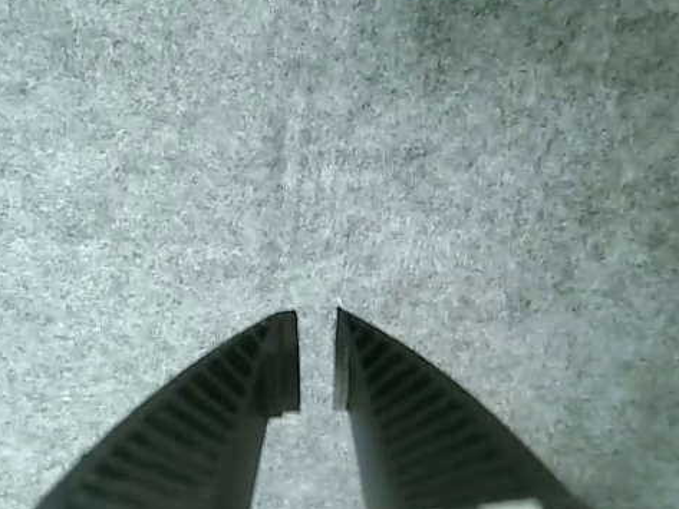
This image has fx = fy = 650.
[request] Is pixel (198,324) at less than 40 centimetres from the camera?
[reply] Yes
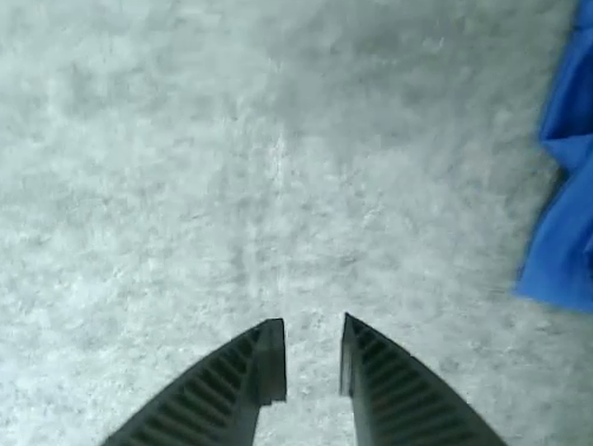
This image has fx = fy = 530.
[request] Is pixel (257,74) at less than 7.8 centimetres from the camera?
[reply] No
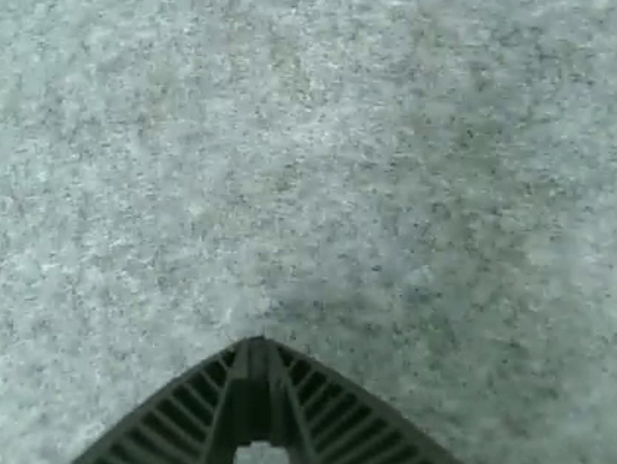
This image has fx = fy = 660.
[request] Is pixel (261,454) at less than 20 centimetres from the camera?
[reply] Yes
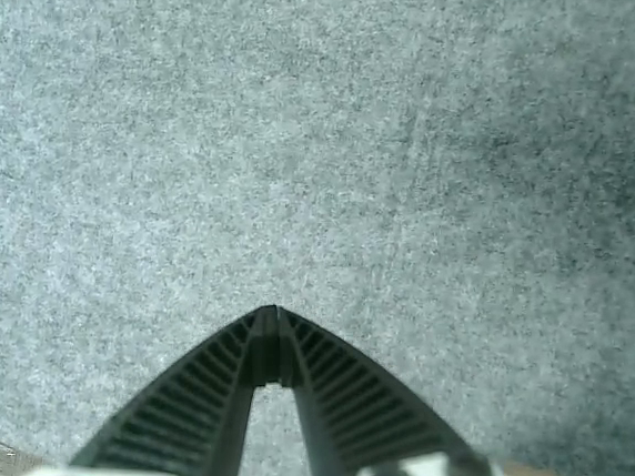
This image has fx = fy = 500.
[request] Is pixel (268,247) at less than 20 centimetres from the camera?
[reply] No
